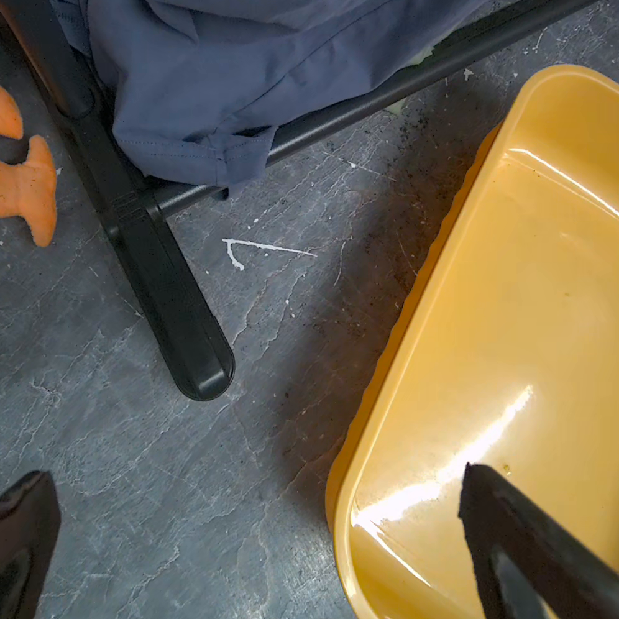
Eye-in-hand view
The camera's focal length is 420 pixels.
Question: Nudging the small yellow bin at (613, 353) so it sits further from the image's vertical centre line means moving it which way, right or left?
[A] right [B] left
Answer: A

Question: If the robot grabbed at the view's centre and missed the small yellow bin at (613, 353), on which side of the small yellow bin at (613, 353) did that attempt land, right or left?
[A] left [B] right
Answer: A

